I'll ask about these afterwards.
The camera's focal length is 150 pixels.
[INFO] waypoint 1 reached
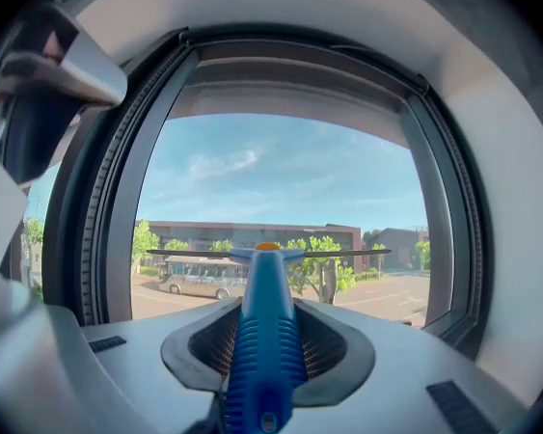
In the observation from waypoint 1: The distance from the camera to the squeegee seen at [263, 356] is 58 mm.
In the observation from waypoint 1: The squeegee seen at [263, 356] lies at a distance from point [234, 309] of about 34 mm.
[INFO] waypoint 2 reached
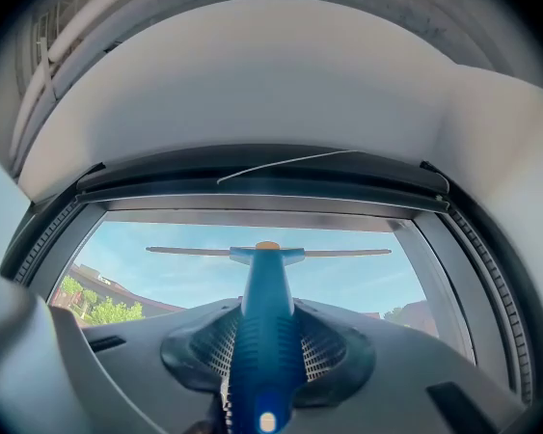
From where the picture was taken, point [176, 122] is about 227 mm away.
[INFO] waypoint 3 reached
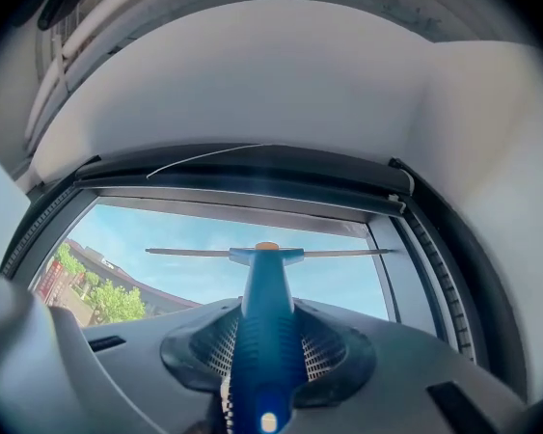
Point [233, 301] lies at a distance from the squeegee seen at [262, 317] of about 25 mm.
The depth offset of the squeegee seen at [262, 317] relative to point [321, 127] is -156 mm.
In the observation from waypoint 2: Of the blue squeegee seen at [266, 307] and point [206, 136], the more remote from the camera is point [206, 136].
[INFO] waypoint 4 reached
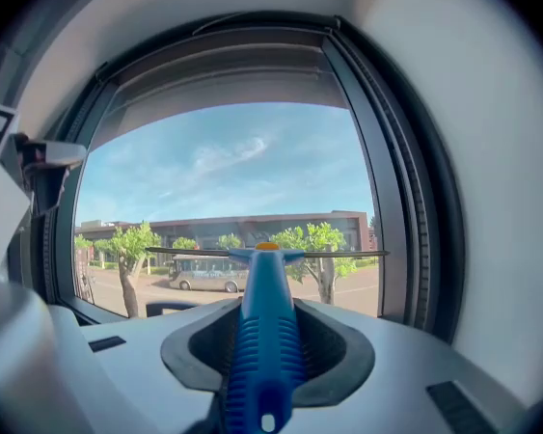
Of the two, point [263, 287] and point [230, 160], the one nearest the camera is point [263, 287].
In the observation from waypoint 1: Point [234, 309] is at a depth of 82 mm.
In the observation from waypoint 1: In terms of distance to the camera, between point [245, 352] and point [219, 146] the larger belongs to point [219, 146].
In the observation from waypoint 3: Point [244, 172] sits 186 mm from the camera.
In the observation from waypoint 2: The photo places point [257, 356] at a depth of 59 mm.
